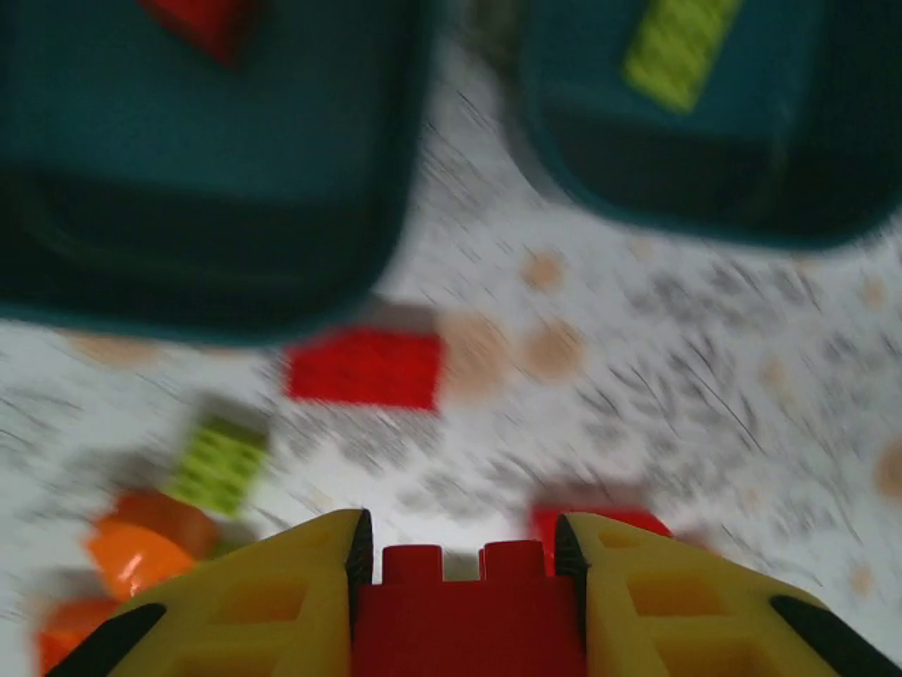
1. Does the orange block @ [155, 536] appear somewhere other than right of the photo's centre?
yes
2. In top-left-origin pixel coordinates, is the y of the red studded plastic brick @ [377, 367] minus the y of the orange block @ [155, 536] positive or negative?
negative
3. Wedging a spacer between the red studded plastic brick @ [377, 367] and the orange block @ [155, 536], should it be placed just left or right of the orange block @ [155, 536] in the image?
right
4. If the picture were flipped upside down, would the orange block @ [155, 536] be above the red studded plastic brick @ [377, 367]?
yes
